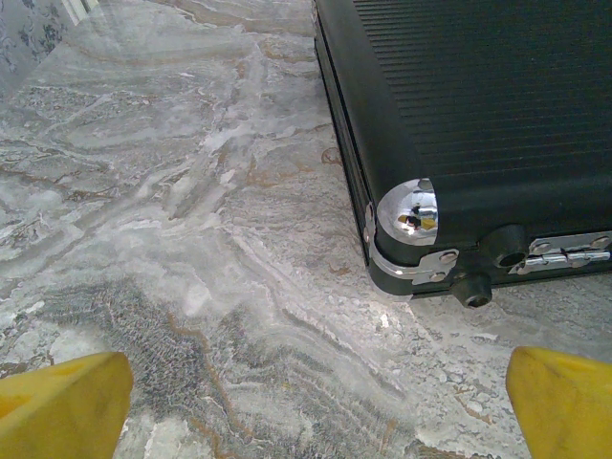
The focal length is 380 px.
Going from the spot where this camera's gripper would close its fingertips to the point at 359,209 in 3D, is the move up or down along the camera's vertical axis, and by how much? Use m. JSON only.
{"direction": "up", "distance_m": 0.043}

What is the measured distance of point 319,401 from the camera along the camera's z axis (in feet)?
0.455

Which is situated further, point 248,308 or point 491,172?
point 248,308

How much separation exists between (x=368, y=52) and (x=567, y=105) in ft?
0.262

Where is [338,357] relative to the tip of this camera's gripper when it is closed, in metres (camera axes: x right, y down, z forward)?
(0.012, 0.016, 0.055)

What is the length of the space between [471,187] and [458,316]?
0.218ft

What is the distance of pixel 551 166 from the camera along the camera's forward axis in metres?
0.118

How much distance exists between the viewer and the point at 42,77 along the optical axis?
0.278 metres

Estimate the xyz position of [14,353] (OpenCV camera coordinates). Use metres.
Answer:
(-0.119, 0.051, 0.152)

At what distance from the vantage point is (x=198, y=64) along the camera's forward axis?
0.922 ft

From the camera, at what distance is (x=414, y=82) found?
14.7cm

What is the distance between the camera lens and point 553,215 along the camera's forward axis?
0.379ft

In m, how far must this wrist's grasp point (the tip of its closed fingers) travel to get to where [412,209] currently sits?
0.056

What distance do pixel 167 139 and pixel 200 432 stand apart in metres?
0.168

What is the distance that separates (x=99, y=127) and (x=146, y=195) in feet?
0.250

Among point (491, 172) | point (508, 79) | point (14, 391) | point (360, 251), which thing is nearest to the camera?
point (14, 391)

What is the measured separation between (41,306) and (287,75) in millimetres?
206

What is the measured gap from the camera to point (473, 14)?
0.593ft

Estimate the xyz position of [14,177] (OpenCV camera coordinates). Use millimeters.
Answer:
(-167, -30, 214)

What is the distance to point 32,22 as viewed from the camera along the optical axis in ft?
1.107

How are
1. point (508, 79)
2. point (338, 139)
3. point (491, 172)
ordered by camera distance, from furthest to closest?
point (338, 139), point (508, 79), point (491, 172)

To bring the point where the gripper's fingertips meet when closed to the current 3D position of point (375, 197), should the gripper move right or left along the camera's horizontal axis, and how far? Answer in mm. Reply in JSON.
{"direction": "right", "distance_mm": 23}

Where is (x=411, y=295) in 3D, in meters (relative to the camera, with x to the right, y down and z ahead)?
(0.042, 0.026, 0.147)

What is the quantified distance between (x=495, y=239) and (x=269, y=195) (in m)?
0.116

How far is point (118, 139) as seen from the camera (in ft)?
0.762

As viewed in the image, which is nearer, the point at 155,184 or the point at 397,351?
the point at 397,351
